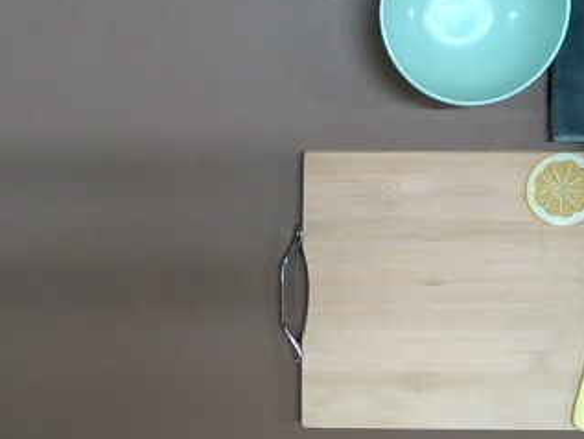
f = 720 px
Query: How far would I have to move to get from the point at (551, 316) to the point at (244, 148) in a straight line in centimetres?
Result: Roughly 29 cm.
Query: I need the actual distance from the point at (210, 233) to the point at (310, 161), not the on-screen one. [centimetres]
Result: Roughly 10 cm.
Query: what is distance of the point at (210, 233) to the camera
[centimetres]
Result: Roughly 59 cm.
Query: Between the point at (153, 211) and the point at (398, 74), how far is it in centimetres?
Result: Roughly 23 cm.
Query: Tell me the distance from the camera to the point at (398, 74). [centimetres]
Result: Roughly 56 cm.
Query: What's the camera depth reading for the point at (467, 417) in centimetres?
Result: Roughly 61 cm.
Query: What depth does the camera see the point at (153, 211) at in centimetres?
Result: Roughly 58 cm.
